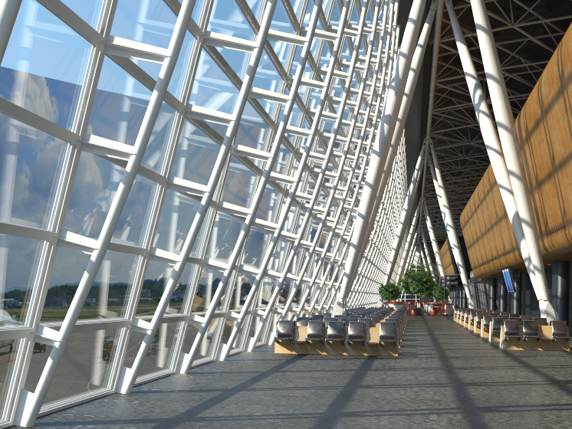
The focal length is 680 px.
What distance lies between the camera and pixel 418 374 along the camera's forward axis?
12886 millimetres

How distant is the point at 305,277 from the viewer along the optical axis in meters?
23.5

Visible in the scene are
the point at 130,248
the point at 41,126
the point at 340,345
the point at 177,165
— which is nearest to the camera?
the point at 41,126

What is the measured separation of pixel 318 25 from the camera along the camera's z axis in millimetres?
17971

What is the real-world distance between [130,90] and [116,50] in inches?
41.6

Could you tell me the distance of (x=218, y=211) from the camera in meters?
13.0

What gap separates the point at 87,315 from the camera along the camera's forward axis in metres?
8.96

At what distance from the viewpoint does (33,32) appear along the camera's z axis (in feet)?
22.1

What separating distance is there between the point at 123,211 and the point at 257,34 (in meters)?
5.37

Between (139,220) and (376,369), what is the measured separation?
6.38 m

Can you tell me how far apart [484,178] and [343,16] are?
70.7ft

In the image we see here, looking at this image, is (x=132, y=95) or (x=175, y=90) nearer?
(x=132, y=95)

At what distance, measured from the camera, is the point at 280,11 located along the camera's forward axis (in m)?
14.4

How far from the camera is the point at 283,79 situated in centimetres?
1585

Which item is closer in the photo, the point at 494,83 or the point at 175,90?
the point at 175,90

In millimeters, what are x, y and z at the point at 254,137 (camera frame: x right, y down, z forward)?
(-672, -1607, 14670)

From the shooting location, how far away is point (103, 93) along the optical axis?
822 centimetres

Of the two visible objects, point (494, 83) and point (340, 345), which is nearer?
point (340, 345)

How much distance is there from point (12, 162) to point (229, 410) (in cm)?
406

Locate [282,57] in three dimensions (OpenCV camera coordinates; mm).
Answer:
(-72, -3395, 15388)

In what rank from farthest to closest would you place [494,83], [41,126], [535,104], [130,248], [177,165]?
[494,83]
[535,104]
[177,165]
[130,248]
[41,126]

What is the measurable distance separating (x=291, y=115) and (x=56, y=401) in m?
10.6

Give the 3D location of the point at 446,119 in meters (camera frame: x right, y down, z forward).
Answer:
(13.61, -7.92, 58.61)
